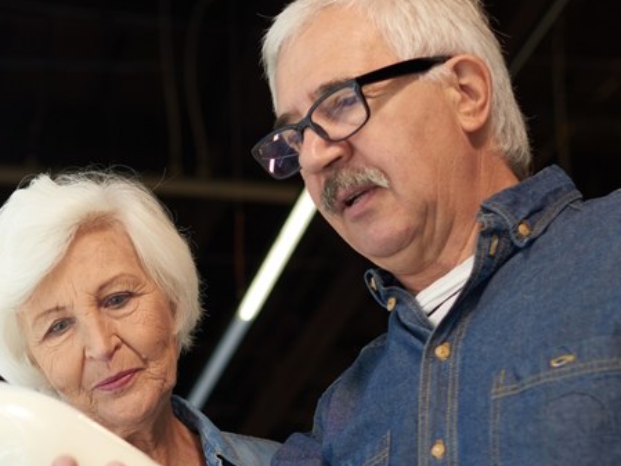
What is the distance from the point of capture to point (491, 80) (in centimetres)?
215

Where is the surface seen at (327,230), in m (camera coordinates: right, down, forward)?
(0.09, -0.01, 8.44)

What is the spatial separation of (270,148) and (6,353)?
59cm

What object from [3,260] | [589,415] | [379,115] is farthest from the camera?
[3,260]

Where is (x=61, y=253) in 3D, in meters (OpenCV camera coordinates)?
(-0.39, 0.03, 2.40)

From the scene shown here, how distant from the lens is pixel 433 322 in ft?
6.26

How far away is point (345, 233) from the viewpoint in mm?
2025

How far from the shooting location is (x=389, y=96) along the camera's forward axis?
2035mm

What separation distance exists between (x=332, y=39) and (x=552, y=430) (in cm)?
69

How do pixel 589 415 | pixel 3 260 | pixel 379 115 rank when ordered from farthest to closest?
pixel 3 260 > pixel 379 115 > pixel 589 415

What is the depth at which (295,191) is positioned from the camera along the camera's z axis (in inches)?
296

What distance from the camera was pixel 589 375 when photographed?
1627mm

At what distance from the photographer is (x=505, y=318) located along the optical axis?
1771mm

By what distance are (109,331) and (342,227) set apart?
508 millimetres

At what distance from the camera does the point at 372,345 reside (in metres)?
2.03

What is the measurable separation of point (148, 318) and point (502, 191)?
0.72 meters

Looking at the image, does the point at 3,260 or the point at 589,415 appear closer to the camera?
the point at 589,415

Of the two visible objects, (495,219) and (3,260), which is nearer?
(495,219)

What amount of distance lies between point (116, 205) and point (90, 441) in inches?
41.6

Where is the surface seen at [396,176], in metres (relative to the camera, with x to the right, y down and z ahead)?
(0.11, -0.07, 1.99)

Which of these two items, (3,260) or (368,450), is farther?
(3,260)

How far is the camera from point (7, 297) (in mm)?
2364

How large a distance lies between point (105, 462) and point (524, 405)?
461 millimetres
